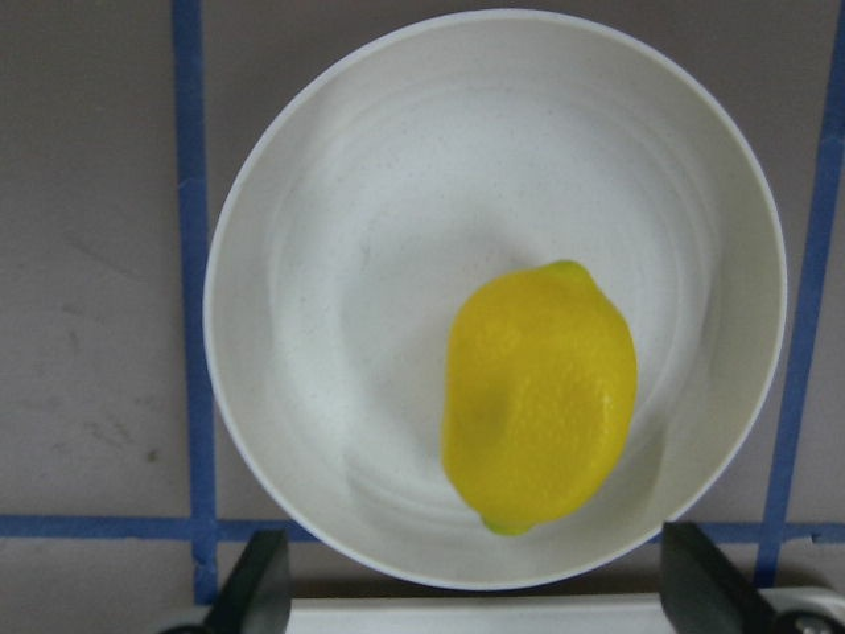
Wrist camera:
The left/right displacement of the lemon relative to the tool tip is 2.9 cm to the right.
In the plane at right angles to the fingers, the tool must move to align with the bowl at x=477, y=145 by 0.6 cm to the right and 11.3 cm up.
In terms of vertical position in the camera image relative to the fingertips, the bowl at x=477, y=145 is further up.
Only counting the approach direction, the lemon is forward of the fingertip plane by 4.7 cm.
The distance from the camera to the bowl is 21.4 cm.
